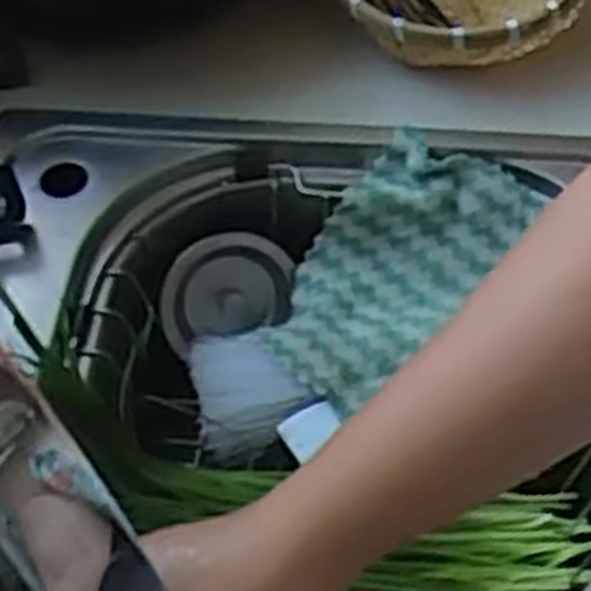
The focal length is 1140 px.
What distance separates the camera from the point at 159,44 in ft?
2.321

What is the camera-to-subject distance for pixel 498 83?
68.6 cm

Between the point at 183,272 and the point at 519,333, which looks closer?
the point at 519,333

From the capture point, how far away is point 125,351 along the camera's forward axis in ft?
2.069

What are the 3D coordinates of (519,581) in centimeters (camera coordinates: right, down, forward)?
(11.4, 14.4, 58.8)

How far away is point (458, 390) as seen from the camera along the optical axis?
1.293ft

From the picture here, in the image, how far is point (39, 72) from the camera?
72.3cm

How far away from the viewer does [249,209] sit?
67.6 centimetres

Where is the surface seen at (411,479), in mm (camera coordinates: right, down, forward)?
(40, 63, 401)

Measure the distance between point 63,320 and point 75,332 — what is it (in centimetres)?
1.4

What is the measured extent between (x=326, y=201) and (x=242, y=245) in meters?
0.057

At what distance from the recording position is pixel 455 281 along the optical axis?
2.187ft

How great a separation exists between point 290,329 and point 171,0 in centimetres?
20.7

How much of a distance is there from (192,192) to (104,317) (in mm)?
95

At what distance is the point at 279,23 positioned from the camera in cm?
71.3

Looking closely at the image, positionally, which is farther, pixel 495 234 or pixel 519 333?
pixel 495 234

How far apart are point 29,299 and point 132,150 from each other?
10.9 centimetres

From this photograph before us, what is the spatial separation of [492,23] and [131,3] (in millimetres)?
234

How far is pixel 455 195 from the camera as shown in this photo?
0.657 m

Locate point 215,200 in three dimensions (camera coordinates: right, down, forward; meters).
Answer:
(-0.047, -0.056, 0.674)

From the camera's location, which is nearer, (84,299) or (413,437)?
(413,437)
